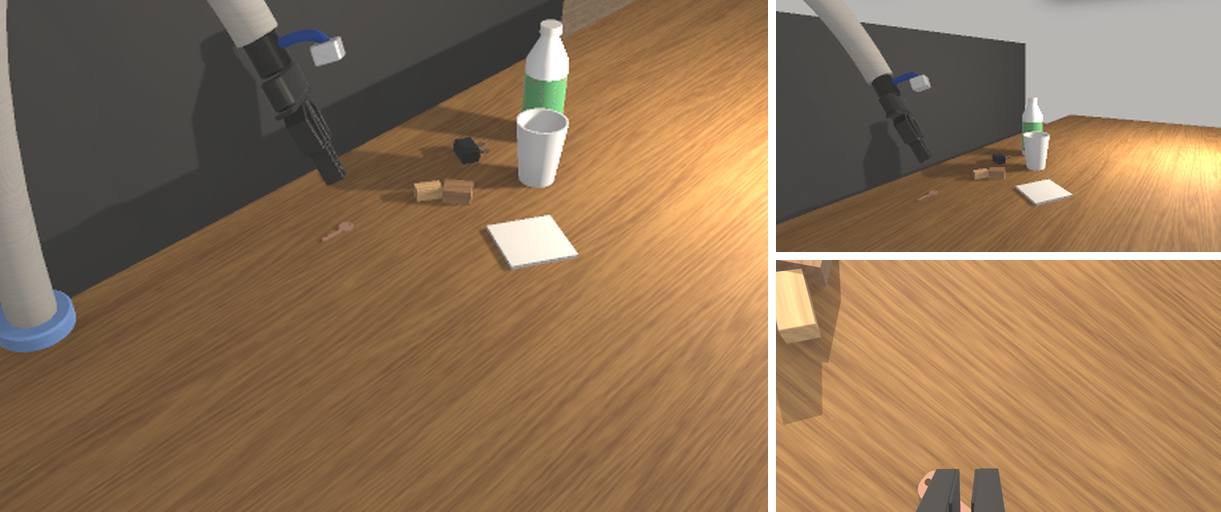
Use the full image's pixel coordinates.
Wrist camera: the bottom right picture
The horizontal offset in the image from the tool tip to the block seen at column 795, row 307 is 0.099 m left.
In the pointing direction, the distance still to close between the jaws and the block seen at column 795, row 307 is 0.082 m.
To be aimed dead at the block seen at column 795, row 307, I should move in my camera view up.
